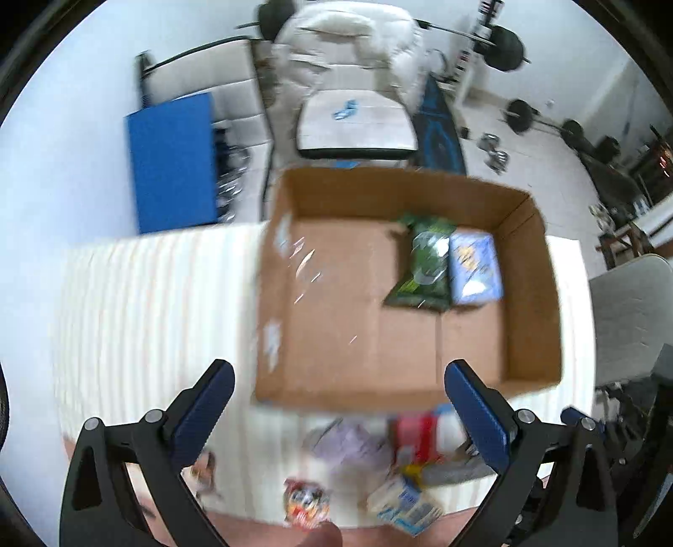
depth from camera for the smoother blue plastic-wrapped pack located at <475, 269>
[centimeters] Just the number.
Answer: 31.1
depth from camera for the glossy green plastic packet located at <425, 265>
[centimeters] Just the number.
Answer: 30.7
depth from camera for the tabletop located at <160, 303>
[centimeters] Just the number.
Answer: 34.6
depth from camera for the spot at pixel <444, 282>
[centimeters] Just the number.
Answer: 31.2
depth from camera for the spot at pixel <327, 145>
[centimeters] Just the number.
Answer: 80.1
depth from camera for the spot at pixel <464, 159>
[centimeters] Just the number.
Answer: 114.9
